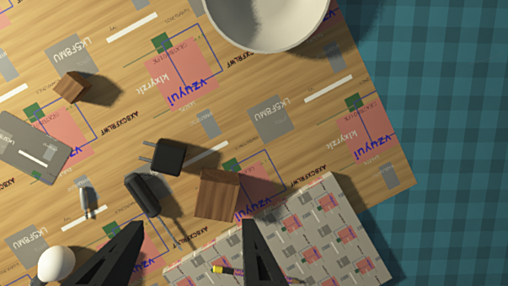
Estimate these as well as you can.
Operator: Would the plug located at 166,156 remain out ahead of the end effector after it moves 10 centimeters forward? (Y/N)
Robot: Y
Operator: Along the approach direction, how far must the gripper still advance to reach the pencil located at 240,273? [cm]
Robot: 26.9
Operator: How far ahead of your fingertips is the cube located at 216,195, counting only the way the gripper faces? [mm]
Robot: 247
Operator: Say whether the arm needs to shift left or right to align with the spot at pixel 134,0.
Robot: left
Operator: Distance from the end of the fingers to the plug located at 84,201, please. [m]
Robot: 0.340
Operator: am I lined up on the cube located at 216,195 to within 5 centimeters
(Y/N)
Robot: N
